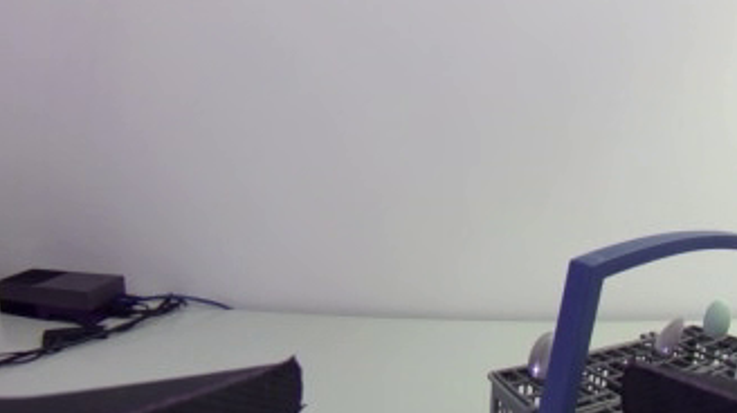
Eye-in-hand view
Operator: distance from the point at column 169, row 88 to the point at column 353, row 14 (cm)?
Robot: Somewhere around 32.9 cm.
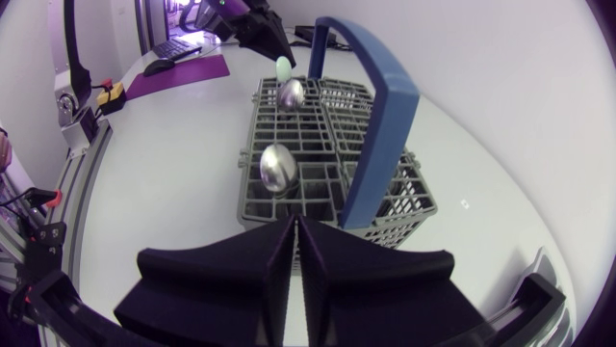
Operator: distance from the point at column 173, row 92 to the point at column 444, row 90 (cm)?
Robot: Somewhere around 78.0 cm.
